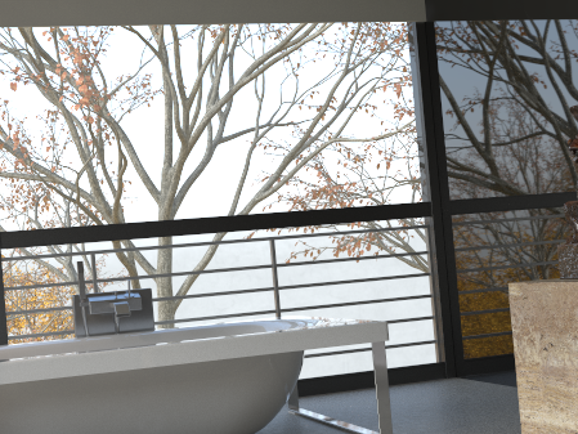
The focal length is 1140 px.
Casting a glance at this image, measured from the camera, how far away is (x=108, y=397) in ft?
15.3

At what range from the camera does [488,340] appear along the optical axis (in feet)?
21.2

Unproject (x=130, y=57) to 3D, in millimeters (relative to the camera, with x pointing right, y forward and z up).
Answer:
(-1140, 8304, 1151)

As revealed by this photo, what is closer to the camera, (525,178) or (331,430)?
(331,430)

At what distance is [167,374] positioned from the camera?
15.4 ft

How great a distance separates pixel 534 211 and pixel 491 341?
36.9 inches

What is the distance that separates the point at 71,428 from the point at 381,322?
1341 mm

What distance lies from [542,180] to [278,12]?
1924 millimetres

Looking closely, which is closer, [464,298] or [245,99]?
[464,298]

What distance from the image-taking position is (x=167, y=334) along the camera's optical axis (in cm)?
566

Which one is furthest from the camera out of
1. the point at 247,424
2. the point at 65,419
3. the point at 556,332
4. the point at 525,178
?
the point at 525,178

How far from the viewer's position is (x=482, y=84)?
6.32 m

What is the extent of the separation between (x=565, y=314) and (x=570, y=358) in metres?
0.09

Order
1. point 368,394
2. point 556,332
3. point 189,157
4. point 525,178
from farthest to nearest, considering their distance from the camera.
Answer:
point 189,157, point 368,394, point 525,178, point 556,332

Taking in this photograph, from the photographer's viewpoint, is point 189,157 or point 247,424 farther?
point 189,157

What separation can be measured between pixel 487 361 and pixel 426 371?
1.62ft

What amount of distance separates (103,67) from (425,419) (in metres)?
4.14

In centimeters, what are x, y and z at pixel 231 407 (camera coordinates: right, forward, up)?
(-25, 485, -81)

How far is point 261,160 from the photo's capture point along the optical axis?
8471 mm

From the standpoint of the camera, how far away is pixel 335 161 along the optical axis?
8.79 metres

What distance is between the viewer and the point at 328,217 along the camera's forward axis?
266 inches

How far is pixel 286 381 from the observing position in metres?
4.98

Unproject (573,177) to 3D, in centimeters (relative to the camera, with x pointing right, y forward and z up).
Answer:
(137, 547, 19)
